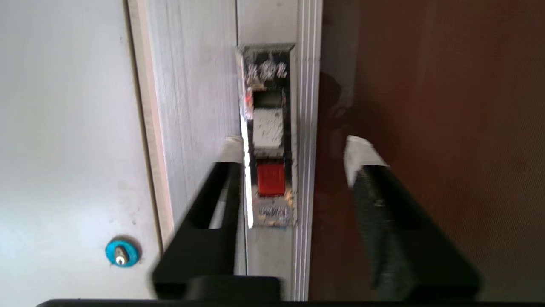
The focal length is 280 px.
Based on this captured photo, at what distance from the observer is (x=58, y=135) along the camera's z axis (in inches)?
14.31

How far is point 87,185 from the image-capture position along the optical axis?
1.265 feet

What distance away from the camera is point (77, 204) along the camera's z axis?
0.395m

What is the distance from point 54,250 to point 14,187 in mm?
109

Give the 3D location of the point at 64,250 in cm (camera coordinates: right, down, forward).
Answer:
(-32.0, 14.8, 41.8)

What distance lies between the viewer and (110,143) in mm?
366

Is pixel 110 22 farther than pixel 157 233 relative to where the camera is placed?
No

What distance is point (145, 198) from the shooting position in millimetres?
390

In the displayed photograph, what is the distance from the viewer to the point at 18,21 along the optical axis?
0.317 metres

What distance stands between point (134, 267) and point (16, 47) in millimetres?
334

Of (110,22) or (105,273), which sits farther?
(105,273)

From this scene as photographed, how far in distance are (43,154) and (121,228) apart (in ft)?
0.477

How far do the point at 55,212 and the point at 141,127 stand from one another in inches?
7.69

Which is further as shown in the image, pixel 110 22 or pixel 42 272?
pixel 42 272

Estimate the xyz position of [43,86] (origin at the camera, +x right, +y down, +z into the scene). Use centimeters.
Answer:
(-28.9, -8.5, 34.3)

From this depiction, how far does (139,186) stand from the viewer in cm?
38.4

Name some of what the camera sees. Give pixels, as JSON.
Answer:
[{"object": "latch", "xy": [268, 140]}, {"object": "red button", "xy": [270, 179]}]

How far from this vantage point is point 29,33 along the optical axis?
0.321 m
